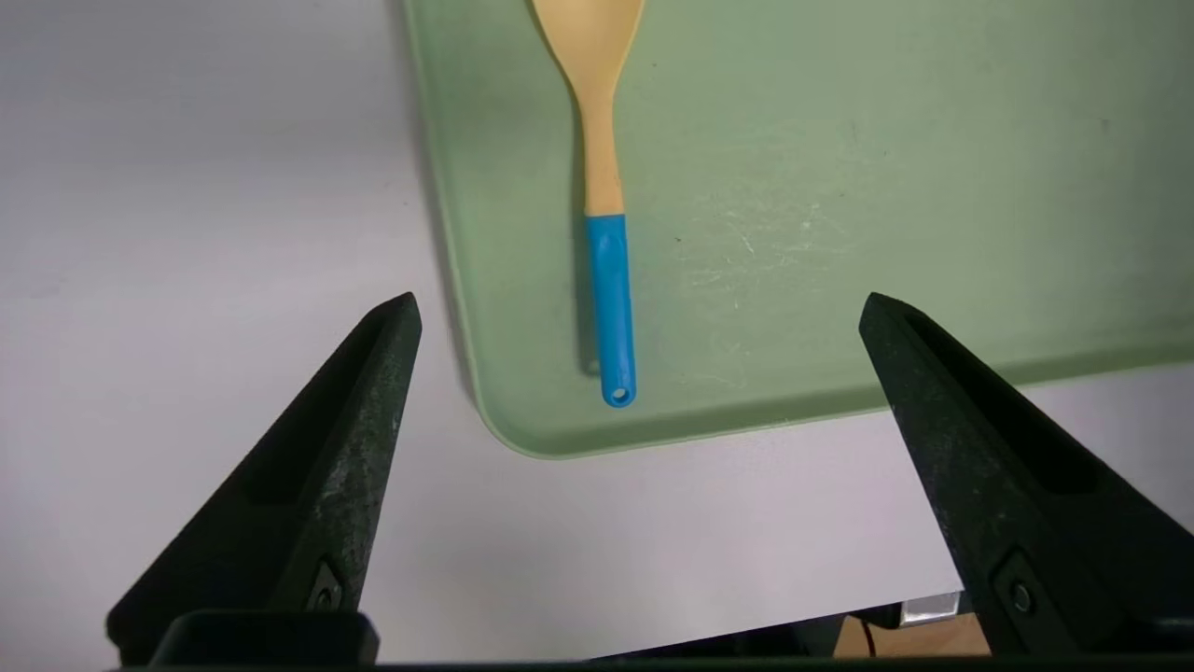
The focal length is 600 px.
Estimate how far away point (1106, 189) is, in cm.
25.6
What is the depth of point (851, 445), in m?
0.29
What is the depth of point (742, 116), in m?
0.23
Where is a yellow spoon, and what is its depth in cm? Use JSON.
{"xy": [603, 49], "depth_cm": 20.6}
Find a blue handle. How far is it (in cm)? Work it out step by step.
Location: (607, 227)
Endpoints: (605, 216), (622, 407)
Size in pixels = sqrt((622 - 605)**2 + (407 - 216)**2) = 192 px
Physical size ~ 7.7 cm
Distance from the camera = focal length * physical size / size in pixels = 600 * 7.7 / 192 = 24.1 cm
